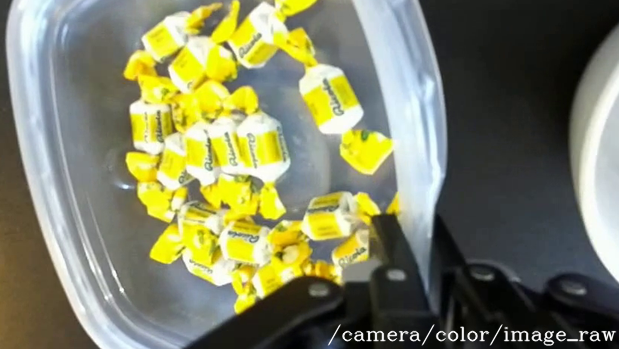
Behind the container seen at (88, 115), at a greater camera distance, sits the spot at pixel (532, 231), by 2.3 in.
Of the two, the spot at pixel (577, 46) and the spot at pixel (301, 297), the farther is the spot at pixel (577, 46).
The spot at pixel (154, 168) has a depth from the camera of 9.4 in.
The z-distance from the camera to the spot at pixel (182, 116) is 9.2 in.
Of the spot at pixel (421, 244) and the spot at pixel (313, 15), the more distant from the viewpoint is the spot at pixel (313, 15).
